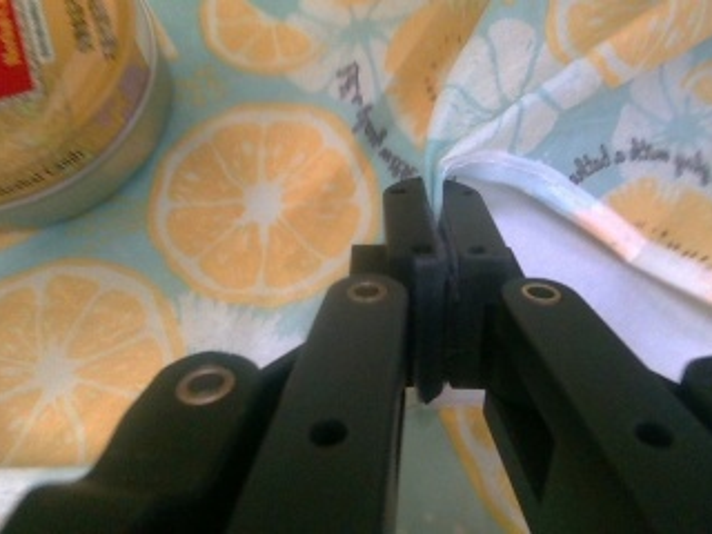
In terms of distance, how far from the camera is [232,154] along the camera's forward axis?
12.2cm

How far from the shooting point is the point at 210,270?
0.112 meters

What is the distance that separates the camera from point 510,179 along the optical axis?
10.9cm

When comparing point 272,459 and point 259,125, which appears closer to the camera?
point 272,459

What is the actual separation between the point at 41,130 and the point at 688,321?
143 millimetres

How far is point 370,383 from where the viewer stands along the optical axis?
58 millimetres

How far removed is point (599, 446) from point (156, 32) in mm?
135

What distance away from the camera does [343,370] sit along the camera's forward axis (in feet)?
0.199

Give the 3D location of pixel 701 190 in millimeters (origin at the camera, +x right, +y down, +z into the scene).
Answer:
(87, -19, 114)

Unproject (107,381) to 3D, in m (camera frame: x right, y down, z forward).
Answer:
(-0.052, 0.024, 0.105)

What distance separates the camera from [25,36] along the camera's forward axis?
10.2 centimetres

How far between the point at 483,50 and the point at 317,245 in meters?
0.062

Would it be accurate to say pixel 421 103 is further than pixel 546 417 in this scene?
Yes

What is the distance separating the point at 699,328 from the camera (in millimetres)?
103

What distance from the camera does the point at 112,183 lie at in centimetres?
11.6

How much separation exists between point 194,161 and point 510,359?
0.089 m

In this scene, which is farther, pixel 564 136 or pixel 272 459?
pixel 564 136

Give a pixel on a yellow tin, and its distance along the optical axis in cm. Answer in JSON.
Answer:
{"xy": [27, 101], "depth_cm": 10.0}
